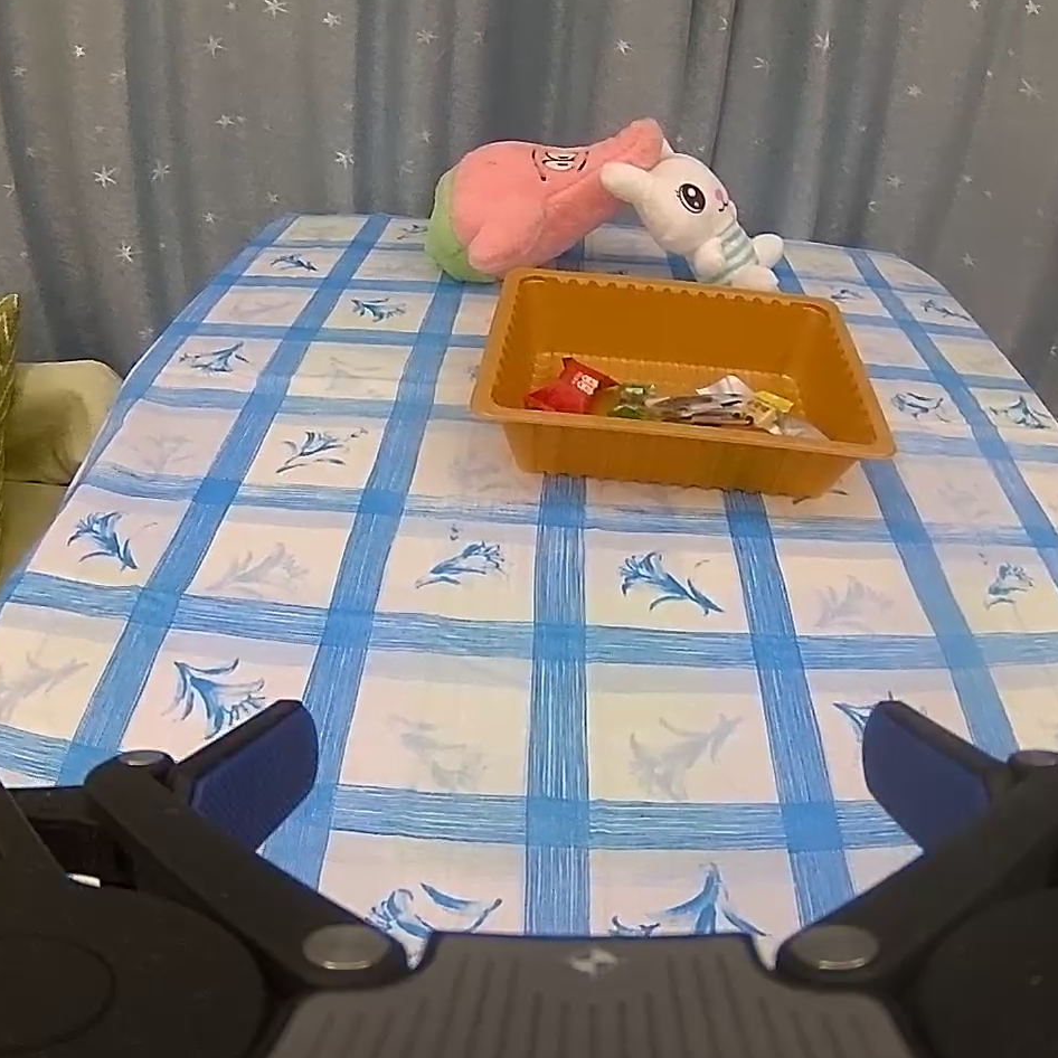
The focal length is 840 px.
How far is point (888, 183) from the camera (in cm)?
98.6
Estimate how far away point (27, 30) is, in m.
0.782
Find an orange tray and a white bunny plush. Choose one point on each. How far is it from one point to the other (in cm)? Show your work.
Orange tray: at (852, 372), depth: about 57.6 cm
White bunny plush: at (699, 216), depth: about 71.9 cm
Difference in the image plane: about 18.9 cm
Depth difference = 71.9 - 57.6 = 14.3 cm
Distance = sqrt(difference in the image plane^2 + depth difference^2) = sqrt(18.9^2 + 14.3^2) = 23.7 cm
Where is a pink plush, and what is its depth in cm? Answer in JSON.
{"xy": [536, 206], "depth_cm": 72.8}
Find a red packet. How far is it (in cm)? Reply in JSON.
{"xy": [575, 380], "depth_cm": 60.3}
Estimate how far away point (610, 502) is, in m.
0.541
